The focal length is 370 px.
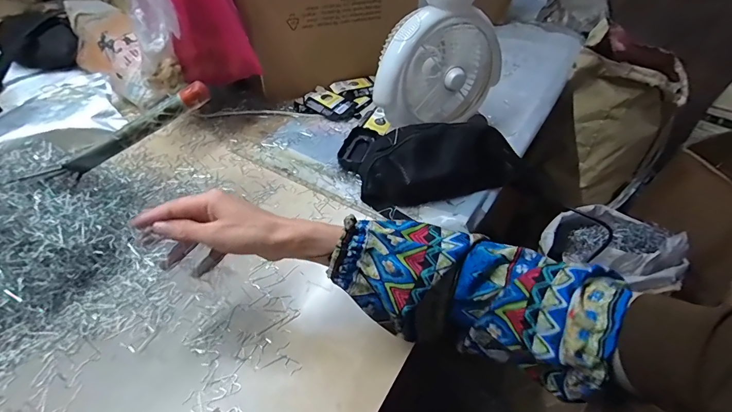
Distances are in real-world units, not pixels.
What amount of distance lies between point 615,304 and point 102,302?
54.4cm

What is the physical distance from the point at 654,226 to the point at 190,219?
0.992 metres

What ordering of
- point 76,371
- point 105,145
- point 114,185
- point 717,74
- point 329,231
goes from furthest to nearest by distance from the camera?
point 717,74, point 114,185, point 105,145, point 76,371, point 329,231

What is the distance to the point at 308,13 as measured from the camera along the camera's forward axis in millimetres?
720

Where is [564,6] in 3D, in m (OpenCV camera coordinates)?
(0.665, -0.667, 1.238)

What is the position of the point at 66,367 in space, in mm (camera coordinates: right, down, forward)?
(-325, 176, 402)

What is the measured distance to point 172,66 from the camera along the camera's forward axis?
0.623 meters

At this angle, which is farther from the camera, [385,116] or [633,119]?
[633,119]

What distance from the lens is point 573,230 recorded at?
0.897 metres

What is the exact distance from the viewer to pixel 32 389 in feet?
1.269

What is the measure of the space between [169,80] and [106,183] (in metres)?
0.201

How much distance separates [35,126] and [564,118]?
121.6 cm

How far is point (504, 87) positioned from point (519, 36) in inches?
13.70

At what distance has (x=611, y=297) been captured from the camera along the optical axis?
27.9 cm

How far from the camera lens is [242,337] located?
17.17 inches

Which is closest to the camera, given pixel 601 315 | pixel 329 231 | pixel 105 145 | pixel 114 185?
pixel 601 315

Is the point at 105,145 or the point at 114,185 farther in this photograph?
the point at 114,185

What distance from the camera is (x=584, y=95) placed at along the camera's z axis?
1.000 metres

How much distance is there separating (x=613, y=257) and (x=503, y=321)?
21.82 inches

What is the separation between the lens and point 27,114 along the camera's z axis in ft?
2.052

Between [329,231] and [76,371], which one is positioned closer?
[329,231]

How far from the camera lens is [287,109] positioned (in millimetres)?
790

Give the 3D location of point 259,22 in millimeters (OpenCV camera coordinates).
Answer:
(-202, -347, 701)
